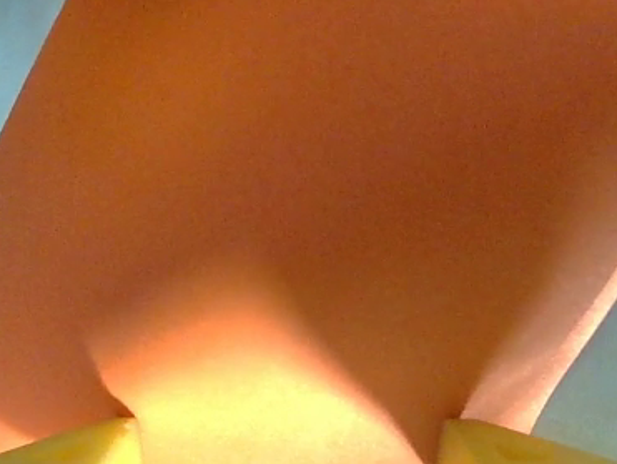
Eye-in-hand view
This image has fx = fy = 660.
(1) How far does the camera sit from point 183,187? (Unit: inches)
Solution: Somewhere near 4.1 inches.
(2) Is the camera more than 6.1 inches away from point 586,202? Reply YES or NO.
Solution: NO
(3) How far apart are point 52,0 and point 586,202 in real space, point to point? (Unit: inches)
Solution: Best guess: 3.9 inches.
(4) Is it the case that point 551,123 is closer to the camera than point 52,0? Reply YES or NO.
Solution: YES
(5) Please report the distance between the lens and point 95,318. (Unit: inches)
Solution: The depth is 4.4 inches.
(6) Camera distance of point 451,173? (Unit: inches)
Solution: It's about 3.5 inches away.
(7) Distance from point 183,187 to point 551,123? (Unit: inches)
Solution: Somewhere around 2.2 inches.
